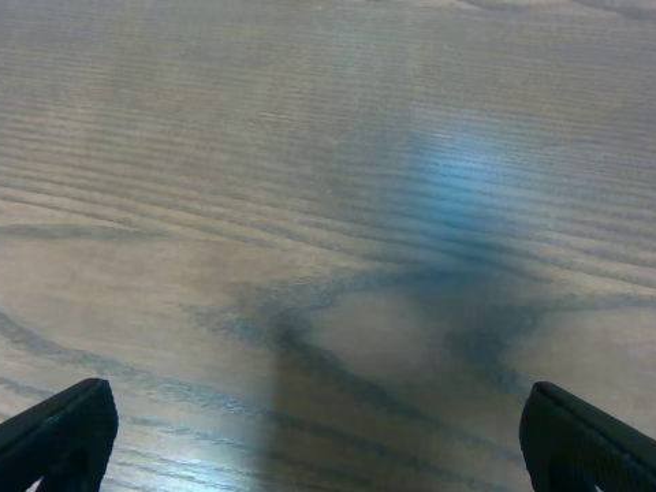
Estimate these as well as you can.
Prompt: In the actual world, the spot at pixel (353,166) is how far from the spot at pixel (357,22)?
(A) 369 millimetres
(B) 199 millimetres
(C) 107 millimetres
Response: (C)

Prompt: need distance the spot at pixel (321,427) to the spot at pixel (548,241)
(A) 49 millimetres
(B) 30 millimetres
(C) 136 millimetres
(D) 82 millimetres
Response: (C)

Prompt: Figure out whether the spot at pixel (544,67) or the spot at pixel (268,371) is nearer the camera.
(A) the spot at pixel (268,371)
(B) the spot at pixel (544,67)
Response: (A)

